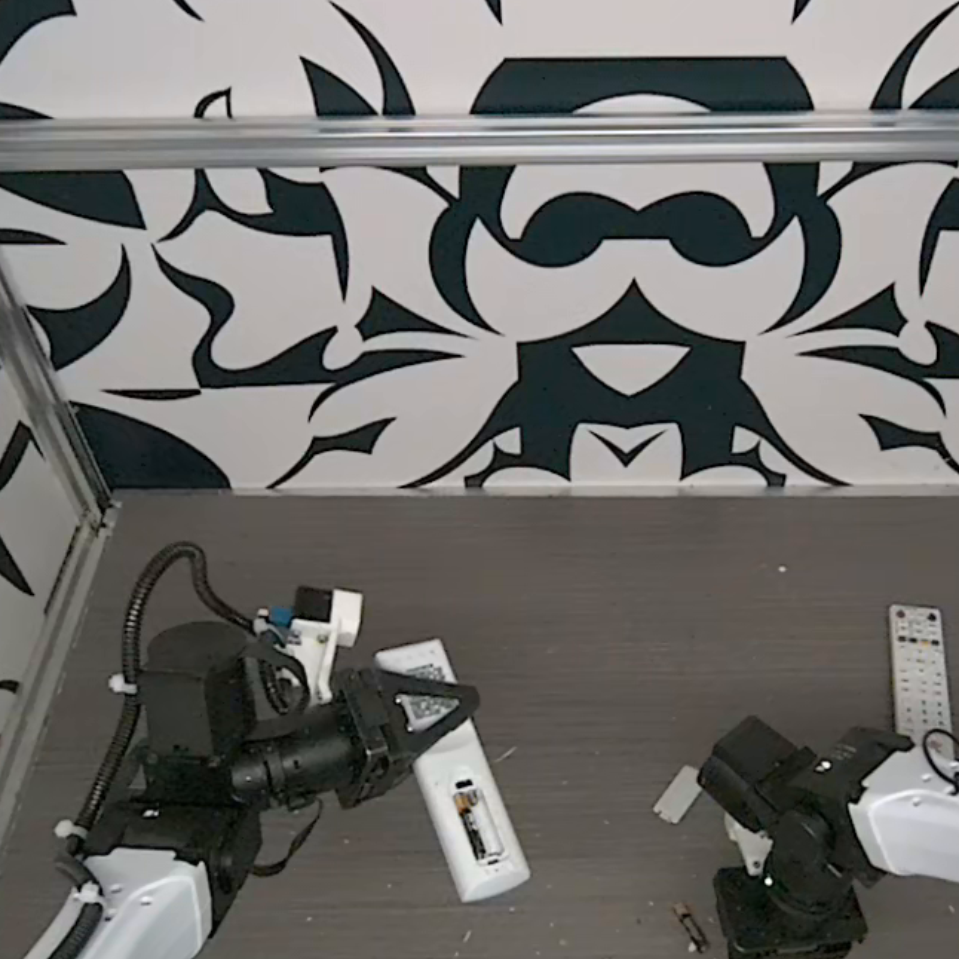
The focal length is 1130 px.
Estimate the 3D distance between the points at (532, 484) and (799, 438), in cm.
30.2
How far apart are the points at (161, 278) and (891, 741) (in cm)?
81.3
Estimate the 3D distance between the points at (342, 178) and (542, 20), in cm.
22.6
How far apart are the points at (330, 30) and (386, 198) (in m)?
0.15
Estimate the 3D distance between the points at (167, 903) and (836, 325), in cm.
83.3
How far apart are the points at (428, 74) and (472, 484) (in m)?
0.45
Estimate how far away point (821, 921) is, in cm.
78.0
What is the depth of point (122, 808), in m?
0.64
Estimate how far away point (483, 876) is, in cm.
72.6
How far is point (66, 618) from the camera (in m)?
1.19
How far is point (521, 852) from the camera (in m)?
0.75
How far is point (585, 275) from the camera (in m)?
1.07
